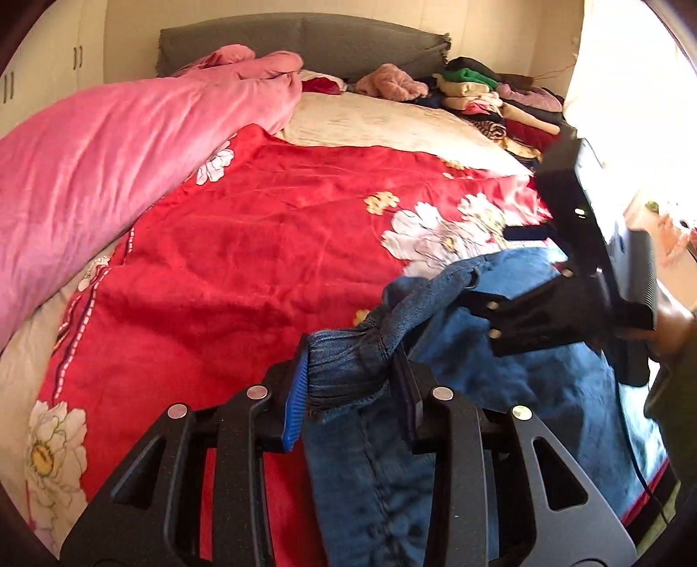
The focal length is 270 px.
Report the depth value at point (471, 325). Answer in inches. Answer: 7.6
Need the farther of point (123, 358) and point (551, 363) from the camera. Answer: point (551, 363)
the depth at point (337, 48) in inches? Answer: 50.1
Where along the depth axis is point (376, 286), counting from the camera in inches? Answer: 9.3
Distance of point (477, 91) from the lens in inches? Answer: 49.0
